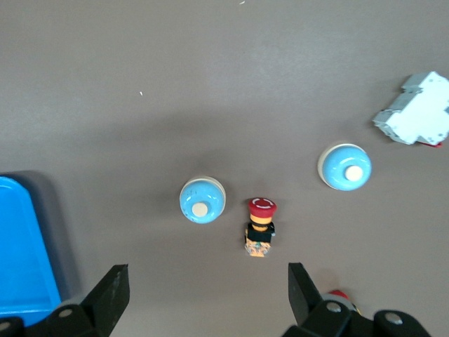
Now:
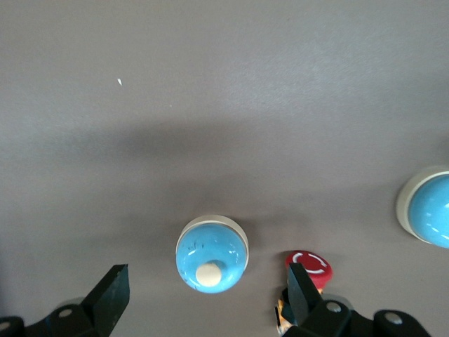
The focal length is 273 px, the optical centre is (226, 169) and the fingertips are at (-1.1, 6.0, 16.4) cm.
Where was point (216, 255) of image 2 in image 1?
[204, 198]
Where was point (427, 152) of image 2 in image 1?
[333, 132]
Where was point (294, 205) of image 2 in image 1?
[254, 168]
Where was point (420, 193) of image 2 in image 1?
[328, 157]
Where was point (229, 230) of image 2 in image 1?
[212, 184]
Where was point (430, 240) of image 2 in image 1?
[336, 187]
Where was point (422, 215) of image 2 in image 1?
[330, 171]
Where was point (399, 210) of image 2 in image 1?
[319, 169]
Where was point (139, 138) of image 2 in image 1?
[154, 128]
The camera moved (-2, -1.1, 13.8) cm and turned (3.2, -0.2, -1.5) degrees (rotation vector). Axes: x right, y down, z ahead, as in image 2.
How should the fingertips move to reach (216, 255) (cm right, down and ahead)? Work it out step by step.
In image 1: (204, 198)
Lens distortion: small
Without the rotation = (204, 198) rotated by (-3.2, 0.2, 1.5) degrees = (204, 213)
Parallax in y = 213 - 255 = -42 px
Pixels from centre = 213 - 169 = 44 px
Depth = (focal length · move down - pixels from centre · move ahead) / parallax = (273 · (-1.1) - 44 · 13.8) / (-42) = (-300.3 - 607.2) / (-42) = -907.5 / (-42) = 21.6 cm
Right of the camera = (x - centre x) · depth / focal length = (216 - 226) · 21.6 / 273 = -0.8 cm
Down from the camera = (y - centre y) · depth / focal length = (255 - 169) · 21.6 / 273 = 6.8 cm
Offset = (right, down, depth) - fingertips = (-0.8, 6.8, 21.6) - (-1.1, 6.0, 16.4) = (0.3, 0.8, 5.2) cm
Would closing now pinch that exact spot? no
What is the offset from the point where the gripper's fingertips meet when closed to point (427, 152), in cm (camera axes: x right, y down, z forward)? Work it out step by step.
In image 1: (333, 132)
Lens distortion: small
Without the rotation = (333, 132) rotated by (-3.2, 0.2, 1.5) degrees = (334, 150)
Parallax in x = 334 - 427 = -93 px
Pixels from centre = 334 - 226 = 108 px
Depth = (focal length · move right - pixels from centre · move ahead) / parallax = (273 · (-2) - 108 · 13.8) / (-93) = (-546 - 1490.4) / (-93) = -2036.4 / (-93) = 21.9 cm
Right of the camera ≈ 16.4 cm
Down from the camera ≈ -1.4 cm
Offset = (right, down, depth) - fingertips = (16.4, -1.4, 21.9) - (-1.1, 6.0, 16.4) = (17.5, -7.4, 5.5) cm
Would closing now pinch that exact spot? no
